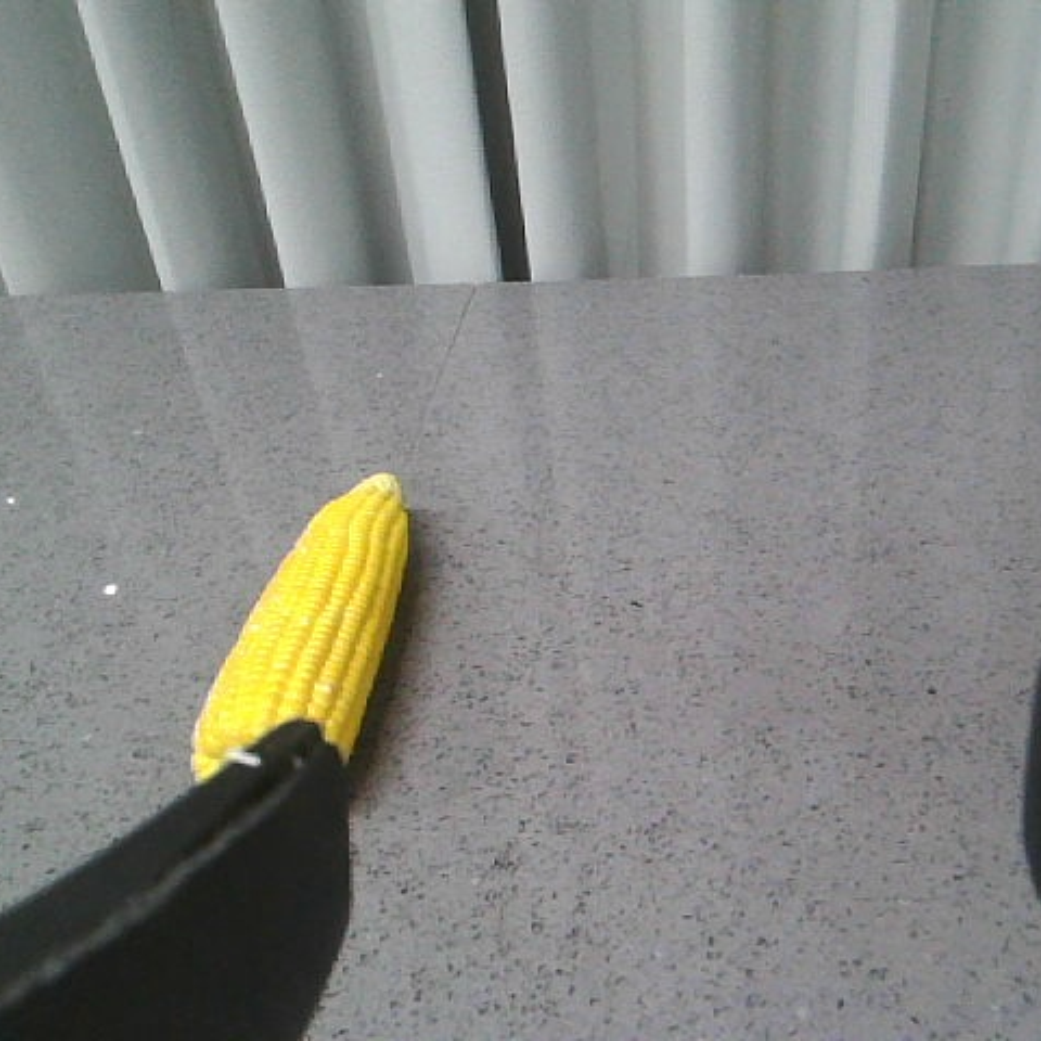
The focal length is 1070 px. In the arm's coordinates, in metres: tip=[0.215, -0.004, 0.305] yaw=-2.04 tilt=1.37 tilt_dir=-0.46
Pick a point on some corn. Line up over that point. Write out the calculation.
Corn: at (311, 627)
Spot straight below the gripper: below the picture
Gap right in the picture ~ -0.142 m
Gap up in the picture ~ 0.211 m
Picture right, in the arm's axes = (cos(yaw), sin(yaw)) = (cos(-2.04), sin(-2.04)) = (-0.452, -0.892)
Picture up, in the arm's axes = (-sin(yaw), cos(yaw)) = (0.892, -0.452)
Move = gap right * picture right + gap up * picture up = -0.142 * (-0.452, -0.892) + 0.211 * (0.892, -0.452) = (0.252, 0.031) m
Target = tip + move = (0.215, -0.004) + (0.252, 0.031) = (0.467, 0.027) m
Length of the move = sqrt(0.252**2 + 0.031**2) = 0.254 m
Lined up before the move (within 0.02 m)? 0.254 >= 0.02, so no
